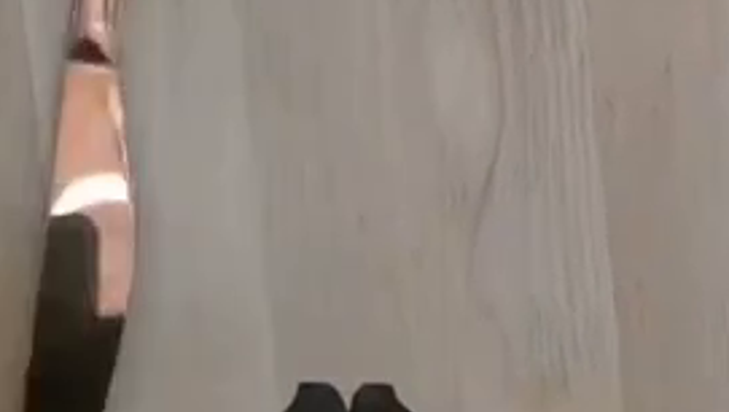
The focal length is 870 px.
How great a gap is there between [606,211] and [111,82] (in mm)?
131

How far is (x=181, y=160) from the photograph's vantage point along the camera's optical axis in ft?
0.63

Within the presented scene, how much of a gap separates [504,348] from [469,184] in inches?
1.67

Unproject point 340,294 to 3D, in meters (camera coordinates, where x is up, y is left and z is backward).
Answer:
(-0.021, 0.006, -0.206)

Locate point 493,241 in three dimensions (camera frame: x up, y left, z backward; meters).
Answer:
(-0.009, -0.031, -0.223)

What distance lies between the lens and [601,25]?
0.783ft

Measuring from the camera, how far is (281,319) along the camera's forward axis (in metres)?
0.20

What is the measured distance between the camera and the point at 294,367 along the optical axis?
20.1cm

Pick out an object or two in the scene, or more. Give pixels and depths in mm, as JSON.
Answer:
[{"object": "knife", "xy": [76, 286], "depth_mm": 182}]

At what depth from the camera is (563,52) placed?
0.23 metres

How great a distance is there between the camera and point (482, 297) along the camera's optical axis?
22.1 centimetres

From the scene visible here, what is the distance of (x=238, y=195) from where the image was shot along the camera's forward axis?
197 millimetres

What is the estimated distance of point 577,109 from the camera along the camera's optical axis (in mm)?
235

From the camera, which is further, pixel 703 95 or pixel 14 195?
pixel 703 95

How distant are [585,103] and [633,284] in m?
0.05

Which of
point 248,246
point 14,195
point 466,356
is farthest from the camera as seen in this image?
point 466,356

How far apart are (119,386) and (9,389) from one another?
0.02 meters

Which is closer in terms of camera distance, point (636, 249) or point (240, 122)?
point (240, 122)
